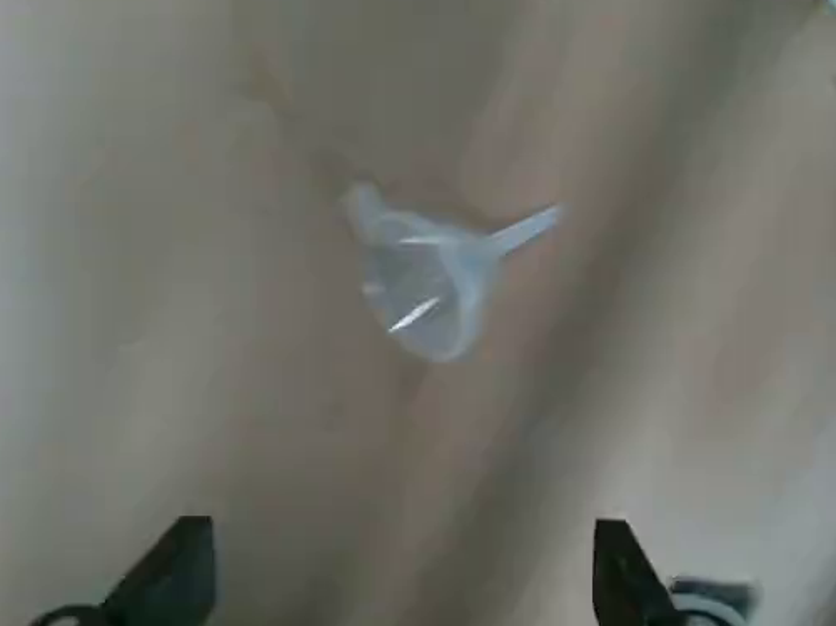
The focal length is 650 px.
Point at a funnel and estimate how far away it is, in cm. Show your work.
Pixel: (429, 271)
Endpoints: (435, 361), (450, 225)
Size in pixels = sqrt((450 - 435)**2 + (361 - 225)**2) = 137 px
Actual size ~ 9.0 cm
Distance = focal length * actual size / size in pixels = 650 * 9.0 / 137 = 42.7 cm
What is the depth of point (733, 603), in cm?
67.6
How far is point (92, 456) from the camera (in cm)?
35.8
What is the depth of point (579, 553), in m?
0.550
